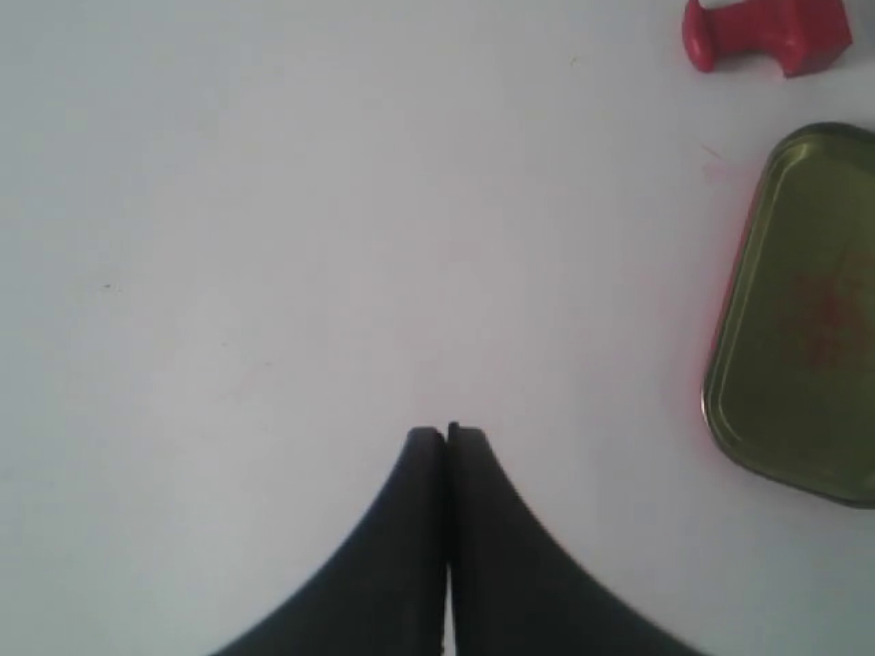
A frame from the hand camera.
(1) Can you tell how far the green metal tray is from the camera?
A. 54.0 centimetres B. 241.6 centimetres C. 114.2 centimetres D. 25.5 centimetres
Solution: D. 25.5 centimetres
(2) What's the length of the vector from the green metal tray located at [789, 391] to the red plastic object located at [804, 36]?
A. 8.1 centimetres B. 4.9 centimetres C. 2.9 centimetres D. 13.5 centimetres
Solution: D. 13.5 centimetres
